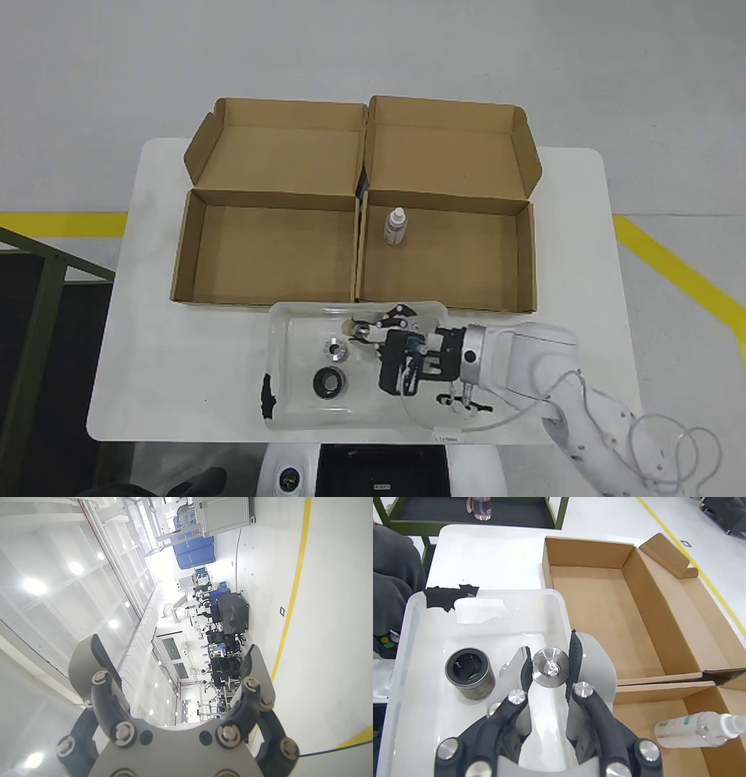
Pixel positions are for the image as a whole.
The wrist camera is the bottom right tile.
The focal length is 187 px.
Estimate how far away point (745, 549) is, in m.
2.375
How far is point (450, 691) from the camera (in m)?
0.274
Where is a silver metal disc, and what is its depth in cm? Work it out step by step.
Position in the image: (547, 671)
Edges: (550, 647), (550, 688)
Span in the image = 688 - 647 = 41 px
Physical span ≈ 2.7 cm
Distance = focal length · physical span / span in the image = 187 · 2.7 / 41 = 12.3 cm
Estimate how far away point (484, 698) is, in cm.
27.9
